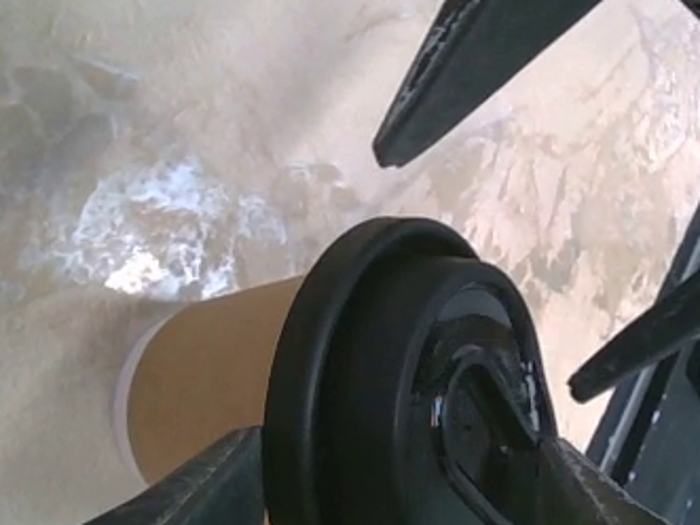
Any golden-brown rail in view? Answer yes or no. No.
Find the black lid and give the pixel. (409, 424)
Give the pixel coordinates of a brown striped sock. No brown striped sock in this image.
